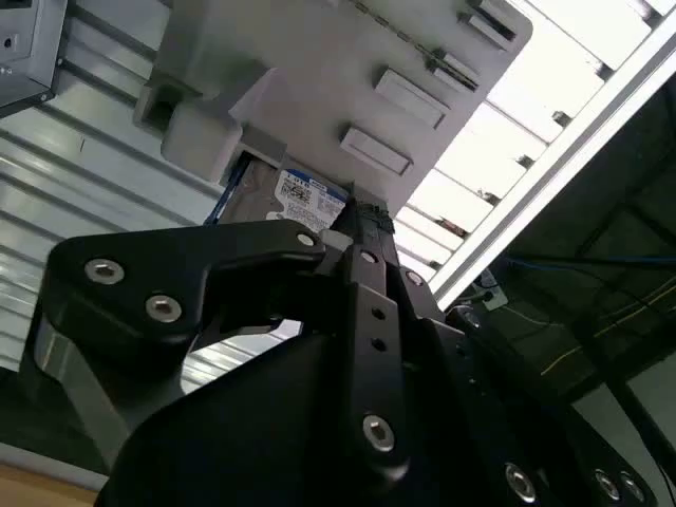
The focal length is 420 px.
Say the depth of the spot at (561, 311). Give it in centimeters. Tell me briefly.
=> The spot at (561, 311) sits about 146.0 cm away.
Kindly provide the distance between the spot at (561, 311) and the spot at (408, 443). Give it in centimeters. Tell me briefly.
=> They're about 160.8 cm apart.
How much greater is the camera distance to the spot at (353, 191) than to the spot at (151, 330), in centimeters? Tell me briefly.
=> About 27.0 cm further away.
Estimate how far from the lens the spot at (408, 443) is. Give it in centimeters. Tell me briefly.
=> It's about 6.4 cm away.
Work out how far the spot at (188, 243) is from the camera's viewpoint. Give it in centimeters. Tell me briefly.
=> I'd estimate 8.9 cm.
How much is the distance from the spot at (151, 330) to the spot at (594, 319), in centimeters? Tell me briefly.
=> About 168.1 cm.
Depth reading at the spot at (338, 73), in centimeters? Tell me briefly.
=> It's roughly 29.8 cm from the lens.
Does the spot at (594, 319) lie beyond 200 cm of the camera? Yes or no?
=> No
